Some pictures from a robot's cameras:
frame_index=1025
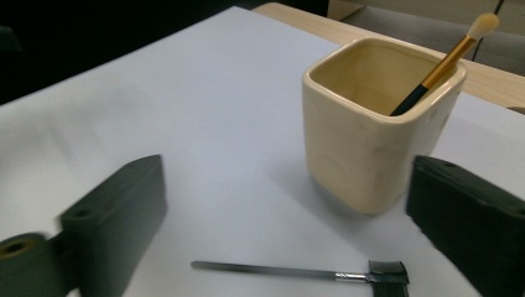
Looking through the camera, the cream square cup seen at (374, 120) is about 0.15 m away.
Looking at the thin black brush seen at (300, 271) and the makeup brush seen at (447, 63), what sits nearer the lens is the makeup brush.
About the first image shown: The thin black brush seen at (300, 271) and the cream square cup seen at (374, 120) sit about 0.13 m from each other.
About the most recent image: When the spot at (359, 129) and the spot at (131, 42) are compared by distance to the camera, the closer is the spot at (359, 129).
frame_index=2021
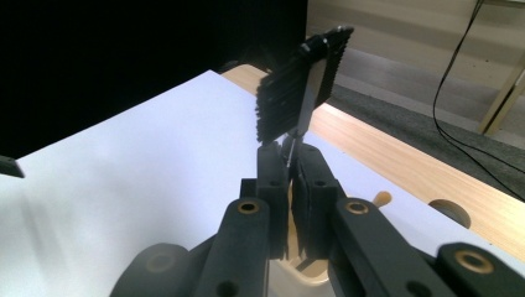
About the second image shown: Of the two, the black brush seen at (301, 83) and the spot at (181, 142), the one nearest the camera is the black brush seen at (301, 83).
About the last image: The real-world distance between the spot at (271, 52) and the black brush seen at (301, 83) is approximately 1.30 m.
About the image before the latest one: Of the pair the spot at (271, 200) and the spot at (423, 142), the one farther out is the spot at (271, 200).
